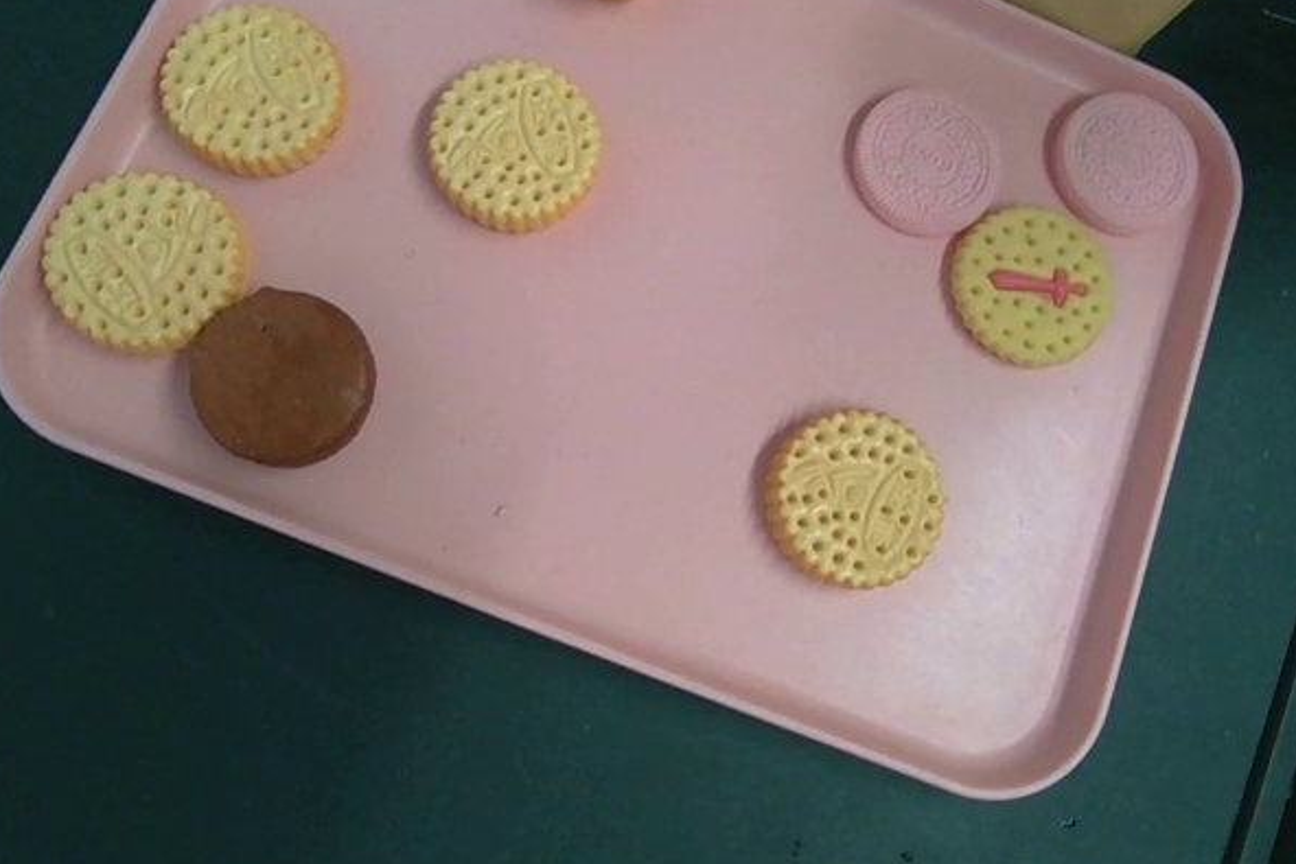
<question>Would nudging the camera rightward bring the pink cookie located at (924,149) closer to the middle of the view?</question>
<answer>yes</answer>
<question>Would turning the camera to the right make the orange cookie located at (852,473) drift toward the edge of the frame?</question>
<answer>no</answer>
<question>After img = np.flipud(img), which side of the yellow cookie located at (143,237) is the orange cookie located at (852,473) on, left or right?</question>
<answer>right</answer>
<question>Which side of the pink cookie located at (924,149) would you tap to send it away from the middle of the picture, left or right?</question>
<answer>left</answer>
